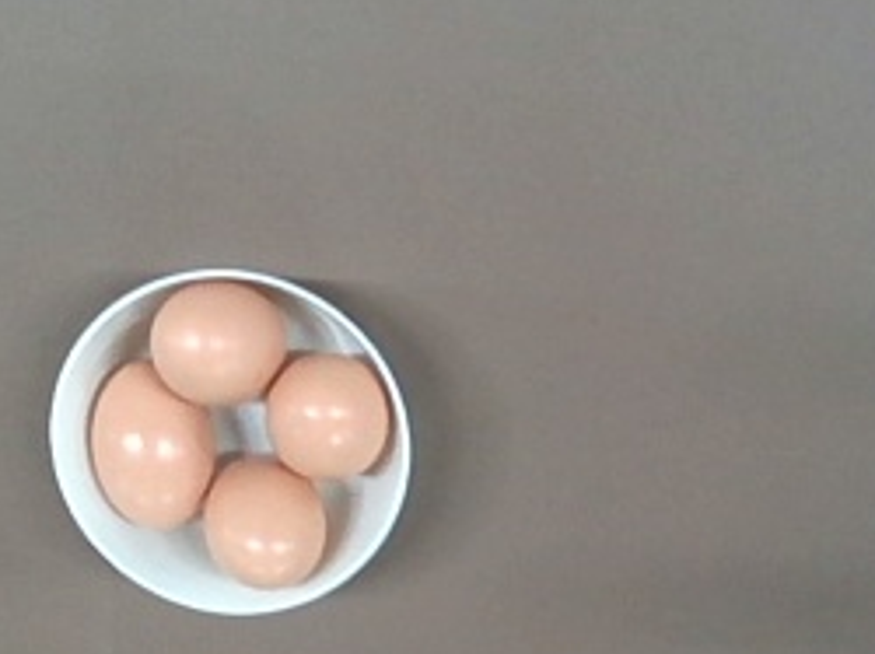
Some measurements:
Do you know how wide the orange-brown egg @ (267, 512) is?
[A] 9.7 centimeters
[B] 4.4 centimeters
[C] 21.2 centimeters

B

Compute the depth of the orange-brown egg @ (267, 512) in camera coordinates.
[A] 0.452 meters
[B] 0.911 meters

A

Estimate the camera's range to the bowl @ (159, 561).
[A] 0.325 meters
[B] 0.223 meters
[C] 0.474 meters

C

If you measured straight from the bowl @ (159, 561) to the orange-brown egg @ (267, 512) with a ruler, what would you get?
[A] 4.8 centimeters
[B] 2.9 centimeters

A

